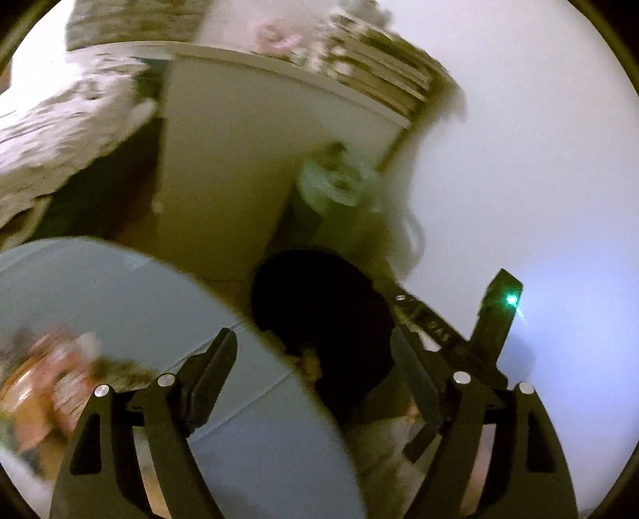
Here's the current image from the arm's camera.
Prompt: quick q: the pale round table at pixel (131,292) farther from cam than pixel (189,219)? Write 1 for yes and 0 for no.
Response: 0

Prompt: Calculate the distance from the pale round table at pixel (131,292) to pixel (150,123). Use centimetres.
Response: About 104.6 cm apart.

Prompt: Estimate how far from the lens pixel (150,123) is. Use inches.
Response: Approximately 30.6 in.

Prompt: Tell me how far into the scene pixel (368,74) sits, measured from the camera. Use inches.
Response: About 16.7 in.

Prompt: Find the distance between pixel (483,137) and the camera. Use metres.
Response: Maybe 0.364 m.

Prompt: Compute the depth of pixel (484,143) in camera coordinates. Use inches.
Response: Roughly 14.3 in.

